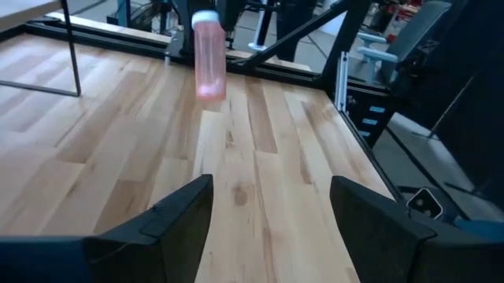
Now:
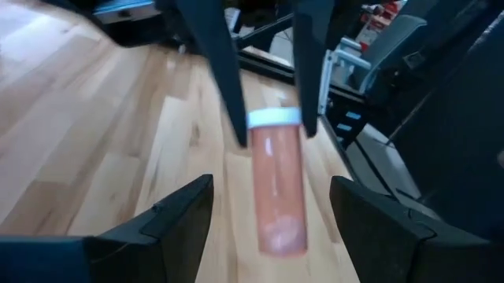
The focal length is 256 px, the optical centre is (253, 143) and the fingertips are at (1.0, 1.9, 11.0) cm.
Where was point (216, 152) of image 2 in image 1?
[247, 151]
